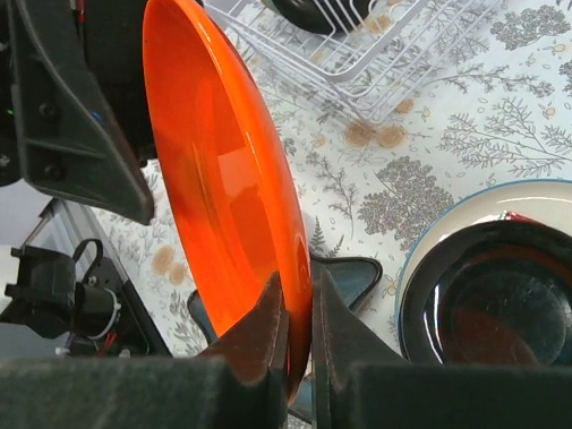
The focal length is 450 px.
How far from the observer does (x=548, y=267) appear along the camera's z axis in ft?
0.995

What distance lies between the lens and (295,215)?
0.105 metres

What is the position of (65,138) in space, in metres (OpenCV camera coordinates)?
(-0.105, -0.036, 0.217)

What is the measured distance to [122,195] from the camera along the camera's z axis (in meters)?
0.195

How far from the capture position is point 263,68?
2.130 ft

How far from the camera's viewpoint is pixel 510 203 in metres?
0.354

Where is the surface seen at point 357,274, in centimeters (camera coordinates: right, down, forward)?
(6.4, 5.4, 39.5)

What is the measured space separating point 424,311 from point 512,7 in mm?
346

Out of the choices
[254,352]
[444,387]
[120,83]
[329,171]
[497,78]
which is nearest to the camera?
[444,387]

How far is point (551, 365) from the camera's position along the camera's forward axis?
0.914 feet

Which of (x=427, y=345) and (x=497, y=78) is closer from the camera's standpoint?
(x=427, y=345)

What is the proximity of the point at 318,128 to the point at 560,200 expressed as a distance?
0.285 m

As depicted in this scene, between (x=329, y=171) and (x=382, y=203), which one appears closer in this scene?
(x=382, y=203)

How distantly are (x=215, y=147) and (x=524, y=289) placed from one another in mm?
249

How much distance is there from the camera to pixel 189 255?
0.228 meters

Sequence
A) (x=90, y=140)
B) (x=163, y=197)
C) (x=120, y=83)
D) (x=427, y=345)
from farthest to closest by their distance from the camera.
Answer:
(x=163, y=197) > (x=427, y=345) > (x=120, y=83) > (x=90, y=140)

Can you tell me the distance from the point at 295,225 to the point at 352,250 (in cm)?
34.7

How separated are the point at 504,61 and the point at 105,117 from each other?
1.311 feet

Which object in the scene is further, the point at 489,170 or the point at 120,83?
the point at 489,170

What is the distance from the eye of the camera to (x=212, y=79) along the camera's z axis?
166mm

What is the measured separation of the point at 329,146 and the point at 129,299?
327 mm

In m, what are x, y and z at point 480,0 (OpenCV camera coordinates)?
(0.217, -0.239, 0.486)

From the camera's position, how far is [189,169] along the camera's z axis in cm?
21.6
